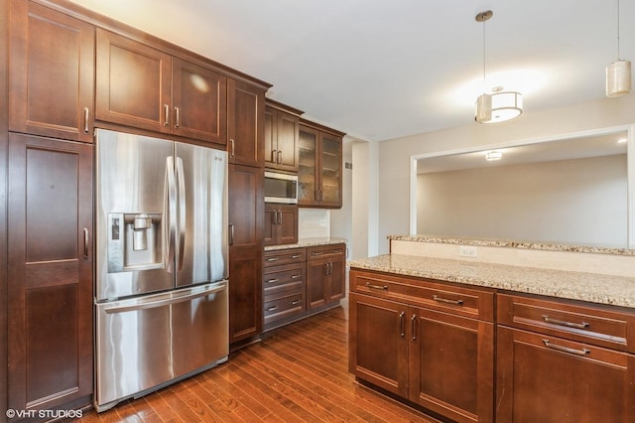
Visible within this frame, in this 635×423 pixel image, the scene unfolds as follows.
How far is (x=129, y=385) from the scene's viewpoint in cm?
197

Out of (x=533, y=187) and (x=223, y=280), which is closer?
(x=223, y=280)

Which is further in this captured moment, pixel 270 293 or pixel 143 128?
pixel 270 293

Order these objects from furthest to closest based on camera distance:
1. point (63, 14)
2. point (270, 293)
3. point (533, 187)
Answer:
point (533, 187)
point (270, 293)
point (63, 14)

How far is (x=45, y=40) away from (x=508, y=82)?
3.84m

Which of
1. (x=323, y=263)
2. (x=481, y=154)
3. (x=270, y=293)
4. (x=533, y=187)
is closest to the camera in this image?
(x=270, y=293)

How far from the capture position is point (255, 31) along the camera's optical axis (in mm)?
2145

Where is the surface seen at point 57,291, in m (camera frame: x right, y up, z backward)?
(-1.58, -0.49, -1.78)

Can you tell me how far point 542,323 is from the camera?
146cm

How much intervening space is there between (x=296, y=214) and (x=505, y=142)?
3.14 m

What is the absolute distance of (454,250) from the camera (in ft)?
7.54

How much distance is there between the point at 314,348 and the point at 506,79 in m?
3.30

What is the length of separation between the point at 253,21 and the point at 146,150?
117 centimetres

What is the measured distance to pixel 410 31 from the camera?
7.02 ft

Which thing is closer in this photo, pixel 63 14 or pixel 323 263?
pixel 63 14

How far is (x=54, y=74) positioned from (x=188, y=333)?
1925 mm

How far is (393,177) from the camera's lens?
5262 mm

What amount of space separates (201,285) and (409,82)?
2.76 metres

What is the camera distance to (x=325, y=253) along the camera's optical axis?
12.7ft

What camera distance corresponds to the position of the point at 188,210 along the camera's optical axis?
2.26 meters

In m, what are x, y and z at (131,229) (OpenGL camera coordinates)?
(-1.27, -0.13, -1.99)

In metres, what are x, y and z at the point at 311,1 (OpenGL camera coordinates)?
(-0.04, 1.32, -1.83)

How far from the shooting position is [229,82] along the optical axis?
8.65ft
